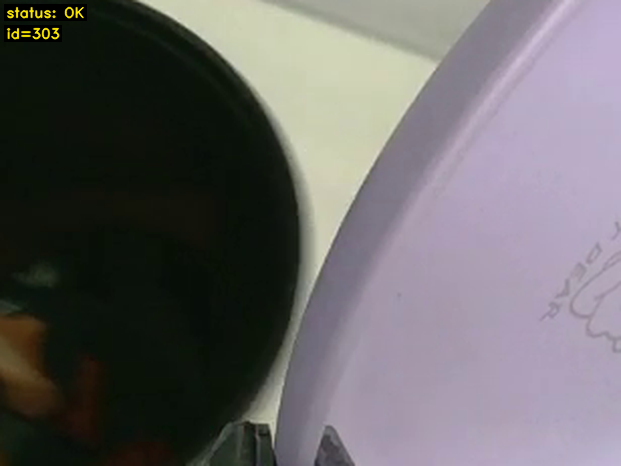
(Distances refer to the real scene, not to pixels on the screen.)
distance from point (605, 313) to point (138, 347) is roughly 17 inches
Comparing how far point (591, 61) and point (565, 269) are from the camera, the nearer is point (591, 61).
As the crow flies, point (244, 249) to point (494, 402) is 9 inches.
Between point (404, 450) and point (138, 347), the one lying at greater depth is point (138, 347).
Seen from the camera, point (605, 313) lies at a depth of 7 inches.
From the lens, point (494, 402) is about 7 inches away.
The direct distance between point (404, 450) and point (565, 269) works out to 2 inches.
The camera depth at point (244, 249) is 15 inches.
